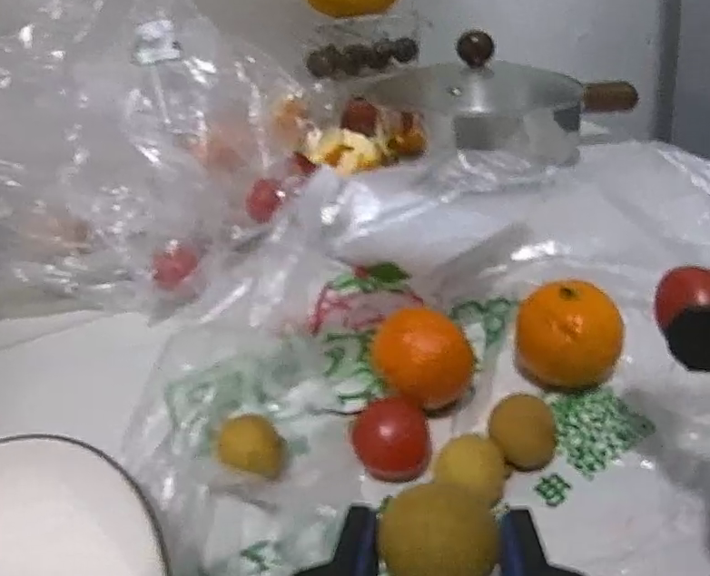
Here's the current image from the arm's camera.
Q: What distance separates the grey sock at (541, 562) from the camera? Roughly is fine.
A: not visible
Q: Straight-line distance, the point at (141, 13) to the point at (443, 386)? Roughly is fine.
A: 29 cm
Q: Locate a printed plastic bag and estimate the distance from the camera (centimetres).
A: (584, 428), 20 cm
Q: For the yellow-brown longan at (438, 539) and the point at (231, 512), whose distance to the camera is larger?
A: the point at (231, 512)
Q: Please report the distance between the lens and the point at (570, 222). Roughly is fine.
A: 23 cm
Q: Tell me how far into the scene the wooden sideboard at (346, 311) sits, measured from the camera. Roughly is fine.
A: not in frame
